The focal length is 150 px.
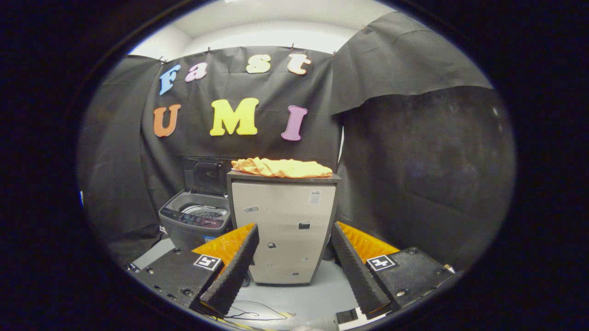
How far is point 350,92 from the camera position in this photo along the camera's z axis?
2.381 ft

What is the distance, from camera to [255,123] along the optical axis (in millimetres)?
992

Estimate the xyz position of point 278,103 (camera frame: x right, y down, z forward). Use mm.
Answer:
(-149, -532, 982)

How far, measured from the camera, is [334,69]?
897mm

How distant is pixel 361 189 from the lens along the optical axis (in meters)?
0.837

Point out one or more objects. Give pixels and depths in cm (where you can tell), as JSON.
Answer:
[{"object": "grey top-loading washing machine", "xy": [195, 220], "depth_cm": 32.2}, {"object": "pale upright cabinet", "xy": [283, 230]}]

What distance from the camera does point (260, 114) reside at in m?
0.981

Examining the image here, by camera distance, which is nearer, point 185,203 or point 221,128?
point 185,203

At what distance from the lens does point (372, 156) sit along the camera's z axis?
28.91 inches

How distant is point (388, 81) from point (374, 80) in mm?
96

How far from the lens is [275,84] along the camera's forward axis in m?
0.940

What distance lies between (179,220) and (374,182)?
0.880 metres

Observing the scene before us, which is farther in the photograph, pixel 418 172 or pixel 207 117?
pixel 207 117

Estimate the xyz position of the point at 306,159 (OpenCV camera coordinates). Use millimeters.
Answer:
(56, -63, 1099)

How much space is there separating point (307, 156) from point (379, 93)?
72.6 centimetres

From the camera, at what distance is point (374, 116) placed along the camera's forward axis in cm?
67.9

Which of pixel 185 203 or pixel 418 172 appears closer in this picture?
pixel 418 172

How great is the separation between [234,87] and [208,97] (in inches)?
9.14
